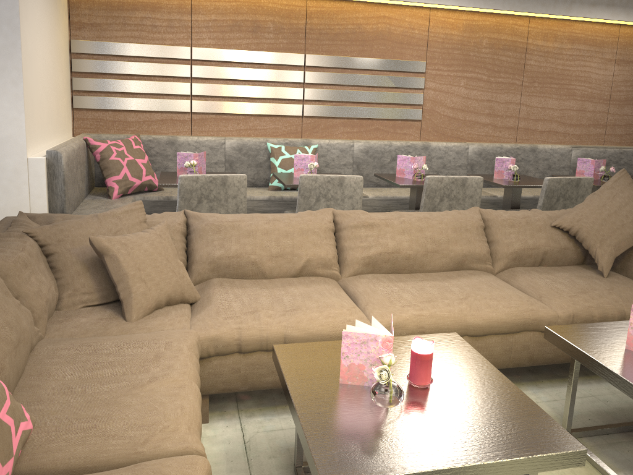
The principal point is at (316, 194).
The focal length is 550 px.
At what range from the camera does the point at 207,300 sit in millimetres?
2171

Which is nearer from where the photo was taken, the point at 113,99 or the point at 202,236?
the point at 202,236

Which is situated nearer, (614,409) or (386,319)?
(386,319)

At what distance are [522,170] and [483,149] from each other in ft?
1.46

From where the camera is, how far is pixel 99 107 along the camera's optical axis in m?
4.15

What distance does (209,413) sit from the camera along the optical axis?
2.09 m

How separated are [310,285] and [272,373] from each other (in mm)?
484

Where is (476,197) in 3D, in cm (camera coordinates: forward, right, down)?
(340, 99, 2)

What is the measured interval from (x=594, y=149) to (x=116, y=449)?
16.4 ft

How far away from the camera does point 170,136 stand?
419cm

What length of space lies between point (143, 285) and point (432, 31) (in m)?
3.59

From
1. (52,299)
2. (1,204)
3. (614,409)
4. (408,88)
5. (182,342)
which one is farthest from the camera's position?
(408,88)

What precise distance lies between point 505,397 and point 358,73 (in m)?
3.47

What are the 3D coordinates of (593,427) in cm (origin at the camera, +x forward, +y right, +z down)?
(207, 105, 88)

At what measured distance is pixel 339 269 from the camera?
2.54 metres

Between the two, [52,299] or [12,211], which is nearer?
[52,299]

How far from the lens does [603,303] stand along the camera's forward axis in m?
2.35

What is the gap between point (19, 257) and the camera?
1839 mm

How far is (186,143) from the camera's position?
4.20 metres

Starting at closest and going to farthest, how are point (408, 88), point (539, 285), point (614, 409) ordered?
point (614, 409)
point (539, 285)
point (408, 88)

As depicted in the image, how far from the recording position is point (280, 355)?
1707 millimetres

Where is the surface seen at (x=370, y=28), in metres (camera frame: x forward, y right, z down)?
(4.55, 0.45, -1.38)

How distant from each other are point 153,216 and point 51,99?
1.61 meters
